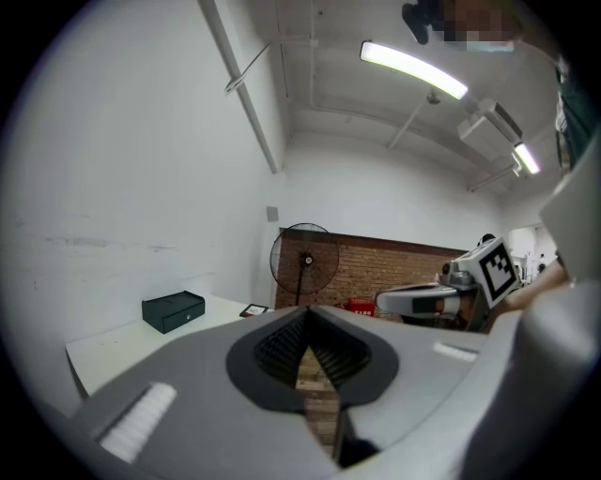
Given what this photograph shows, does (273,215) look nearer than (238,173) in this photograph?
No

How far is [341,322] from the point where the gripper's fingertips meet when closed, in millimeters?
36

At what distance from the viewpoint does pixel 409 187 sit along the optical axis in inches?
78.59

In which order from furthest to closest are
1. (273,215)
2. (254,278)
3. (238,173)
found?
(273,215) > (254,278) > (238,173)

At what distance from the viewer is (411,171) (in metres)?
2.05

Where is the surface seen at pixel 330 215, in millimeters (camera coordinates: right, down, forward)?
(386, -330, 1904)

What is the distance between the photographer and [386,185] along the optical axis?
1982 millimetres

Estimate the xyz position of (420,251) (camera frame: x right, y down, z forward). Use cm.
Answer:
(203.4, 21.9, 201.5)

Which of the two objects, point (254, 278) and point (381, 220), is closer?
point (254, 278)

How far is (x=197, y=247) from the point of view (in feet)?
2.21

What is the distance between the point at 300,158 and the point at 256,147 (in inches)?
38.93

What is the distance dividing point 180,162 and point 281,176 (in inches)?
61.44

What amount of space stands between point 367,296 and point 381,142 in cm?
266.8

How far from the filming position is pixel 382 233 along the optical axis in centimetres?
188.1

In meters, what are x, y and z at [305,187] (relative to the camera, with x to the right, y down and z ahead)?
(0.054, -0.749, 1.957)

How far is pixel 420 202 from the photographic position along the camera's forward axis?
196.4cm

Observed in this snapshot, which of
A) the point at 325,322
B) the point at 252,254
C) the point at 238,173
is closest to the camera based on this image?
the point at 325,322

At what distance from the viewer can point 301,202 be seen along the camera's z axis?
75.95 inches

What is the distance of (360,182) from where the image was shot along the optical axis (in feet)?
6.48

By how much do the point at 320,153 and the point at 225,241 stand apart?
1.96 meters

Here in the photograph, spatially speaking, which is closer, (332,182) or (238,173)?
(238,173)

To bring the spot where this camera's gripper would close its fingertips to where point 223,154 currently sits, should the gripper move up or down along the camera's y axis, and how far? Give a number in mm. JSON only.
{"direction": "up", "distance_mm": 604}

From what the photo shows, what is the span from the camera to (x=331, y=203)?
192.5 cm

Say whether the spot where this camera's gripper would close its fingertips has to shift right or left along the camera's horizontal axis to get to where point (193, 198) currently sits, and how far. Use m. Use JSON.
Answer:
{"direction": "left", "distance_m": 0.559}

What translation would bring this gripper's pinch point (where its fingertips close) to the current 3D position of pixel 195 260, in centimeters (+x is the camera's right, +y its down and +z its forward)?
(-58.7, 6.2, 55.3)

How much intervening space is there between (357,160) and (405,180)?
91.3cm

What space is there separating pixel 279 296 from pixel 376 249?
1615mm
